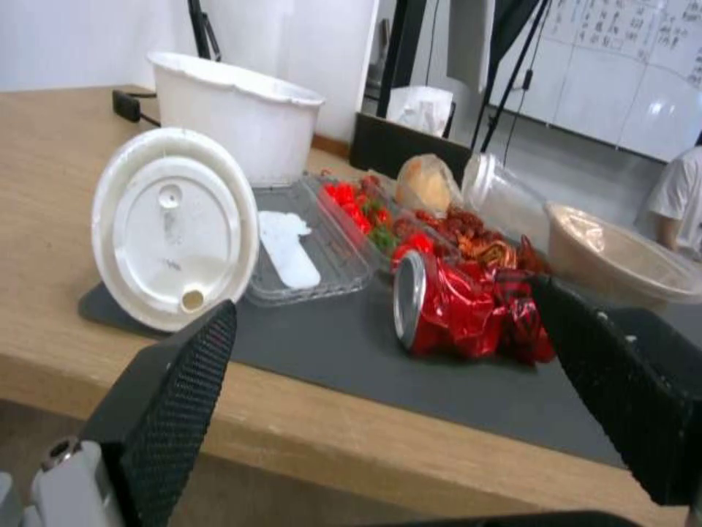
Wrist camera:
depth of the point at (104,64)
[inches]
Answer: 28.8 inches from the camera.
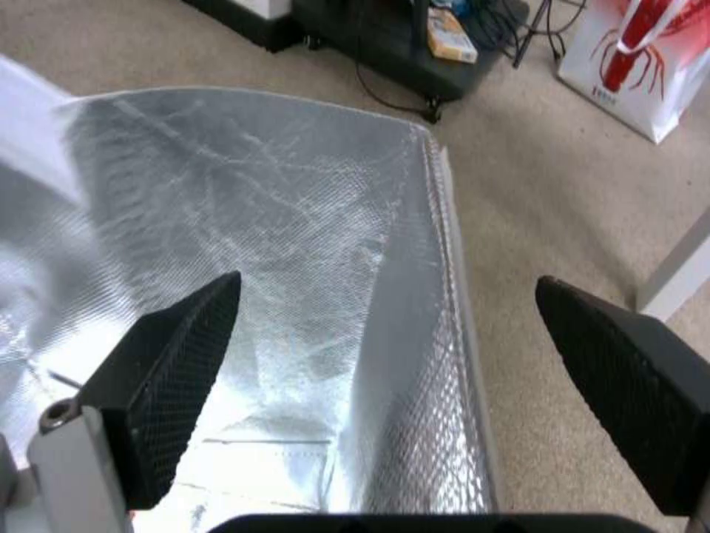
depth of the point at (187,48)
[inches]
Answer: 29.2 inches from the camera.
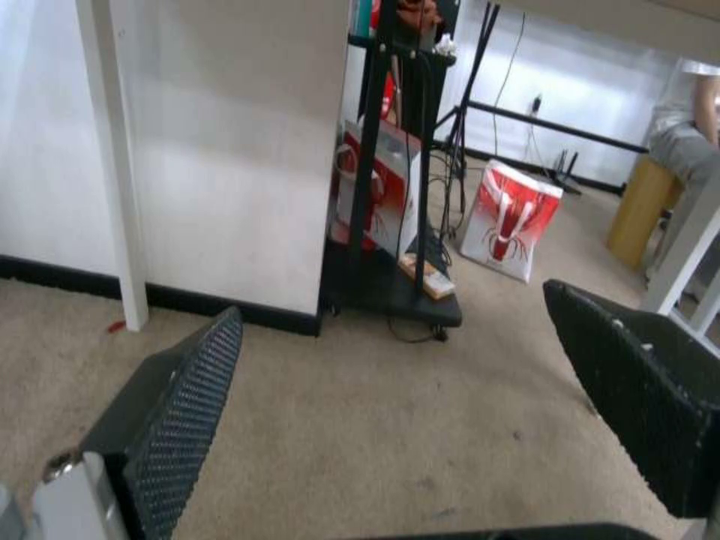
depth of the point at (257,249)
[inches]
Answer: 35.2 inches from the camera.
